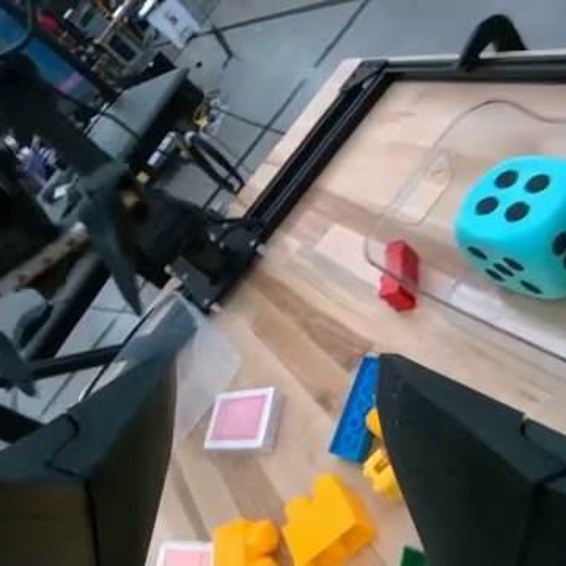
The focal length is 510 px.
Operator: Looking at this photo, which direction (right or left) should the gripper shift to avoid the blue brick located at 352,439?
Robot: left
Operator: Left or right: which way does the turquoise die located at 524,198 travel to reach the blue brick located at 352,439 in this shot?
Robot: left
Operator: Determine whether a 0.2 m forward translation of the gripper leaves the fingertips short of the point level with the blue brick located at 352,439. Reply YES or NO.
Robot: YES
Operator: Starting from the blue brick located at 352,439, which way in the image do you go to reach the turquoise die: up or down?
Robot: up
